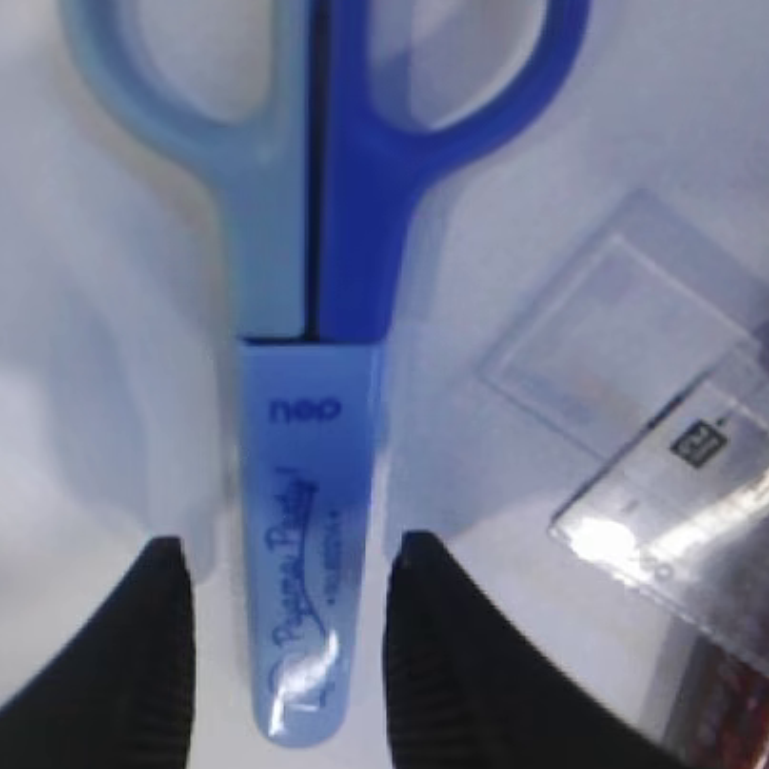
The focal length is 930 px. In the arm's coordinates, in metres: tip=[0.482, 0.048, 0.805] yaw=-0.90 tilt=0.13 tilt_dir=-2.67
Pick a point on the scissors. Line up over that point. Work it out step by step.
Scissors: pixel (316, 181)
Spot straight below the gripper: (284, 554)
Error right in the picture: about 0.003 m
Error up in the picture: about 0.050 m
Picture right, in the arm's axes = (cos(yaw), sin(yaw)) = (cos(-0.90), sin(-0.90)) = (0.622, -0.783)
Picture up, in the arm's axes = (-sin(yaw), cos(yaw)) = (0.783, 0.622)
Move = error right * picture right + error up * picture up = 0.003 * (0.622, -0.783) + 0.050 * (0.783, 0.622) = (0.041, 0.029) m
New position = tip + move = (0.482, 0.048) + (0.041, 0.029) = (0.523, 0.077) m
Length of the move = sqrt(0.041^2 + 0.029^2) = 0.050 m
Lined up before the move (within 0.02 m)? 0.050 >= 0.02, so no
